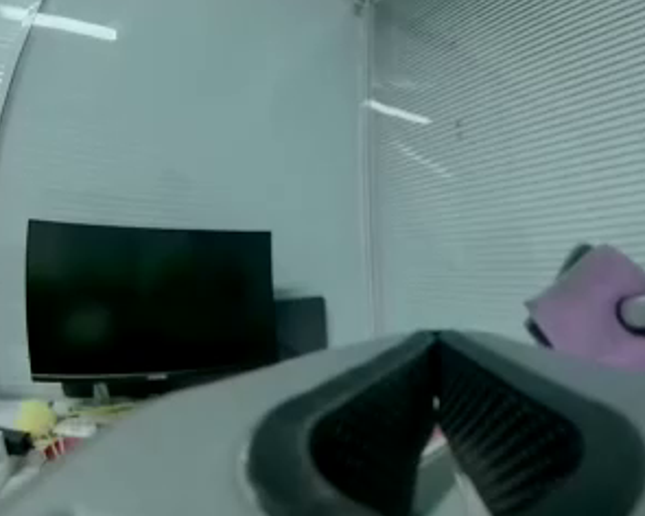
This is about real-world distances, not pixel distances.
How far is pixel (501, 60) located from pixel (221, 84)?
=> Around 99 centimetres.
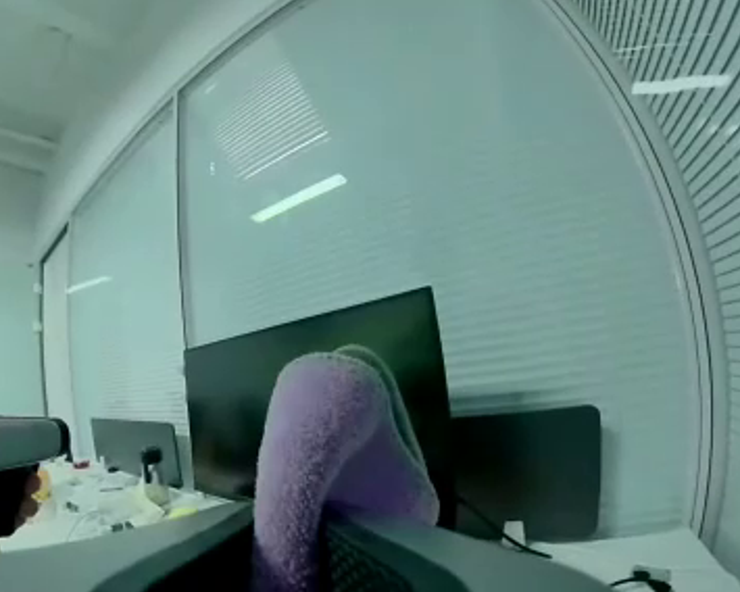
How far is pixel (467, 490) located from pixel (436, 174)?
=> Around 66 centimetres.
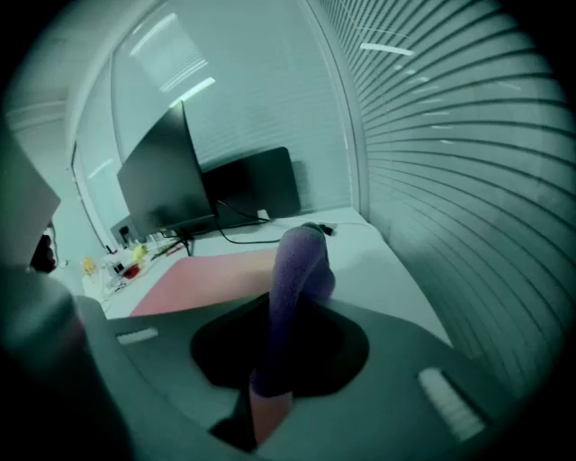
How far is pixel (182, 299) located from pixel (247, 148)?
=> Around 54 centimetres.
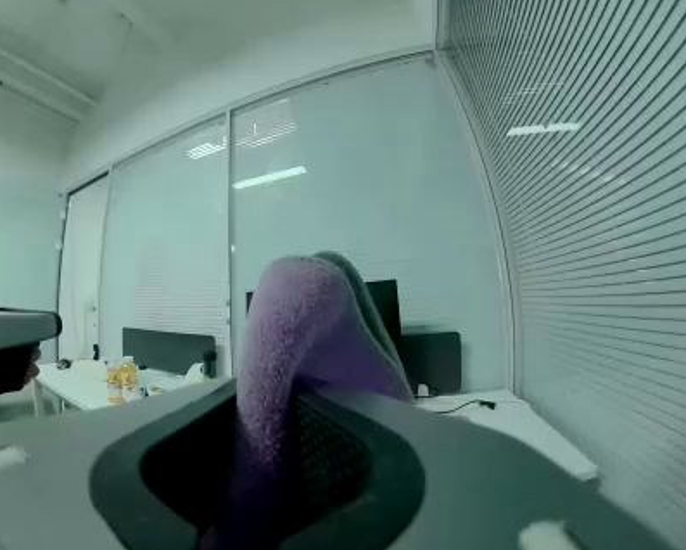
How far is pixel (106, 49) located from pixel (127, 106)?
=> Around 73 centimetres.
